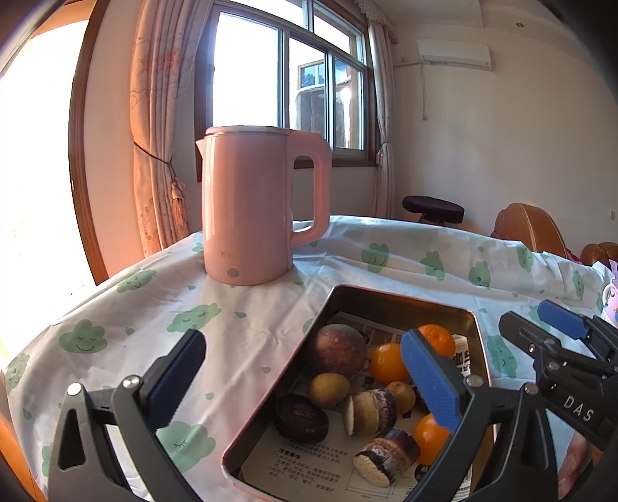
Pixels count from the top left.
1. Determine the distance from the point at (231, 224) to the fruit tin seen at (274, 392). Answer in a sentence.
Measured in 3D, the distance from the point at (231, 224) to the fruit tin seen at (274, 392) is 22.4cm.
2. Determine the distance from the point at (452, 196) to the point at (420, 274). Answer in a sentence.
Measured in 3D, the distance from the point at (452, 196) to the point at (420, 274) is 228.0cm.
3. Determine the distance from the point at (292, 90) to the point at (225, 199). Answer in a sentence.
Measured in 3D, the distance from the point at (292, 90) to the point at (225, 199) is 142.9cm.
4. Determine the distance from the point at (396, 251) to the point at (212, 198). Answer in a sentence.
Measured in 3D, the distance from the point at (396, 251) to the point at (212, 198) is 28.9cm.
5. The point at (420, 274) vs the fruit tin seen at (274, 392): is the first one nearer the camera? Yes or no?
no
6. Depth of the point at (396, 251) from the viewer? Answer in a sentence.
The point at (396, 251) sits 36.3cm from the camera.
